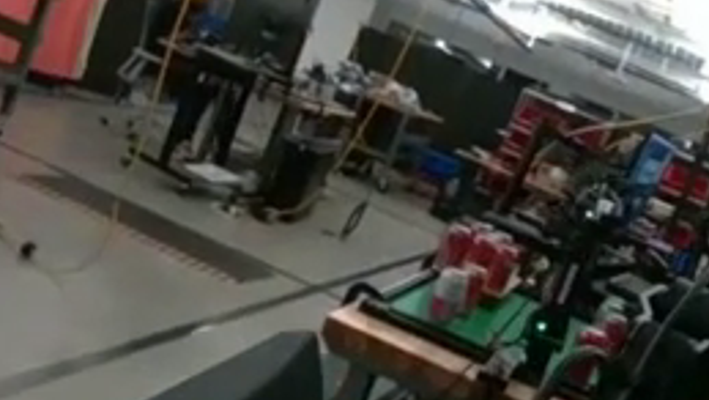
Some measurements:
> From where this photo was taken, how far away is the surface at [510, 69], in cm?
Roughly 591.0 cm
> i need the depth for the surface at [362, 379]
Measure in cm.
Roughly 182.6 cm
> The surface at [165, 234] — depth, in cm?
Roughly 506.4 cm
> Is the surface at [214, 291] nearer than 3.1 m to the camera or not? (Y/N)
N
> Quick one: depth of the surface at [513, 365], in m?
Roughly 1.795 m
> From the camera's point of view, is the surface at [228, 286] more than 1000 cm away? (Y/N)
N
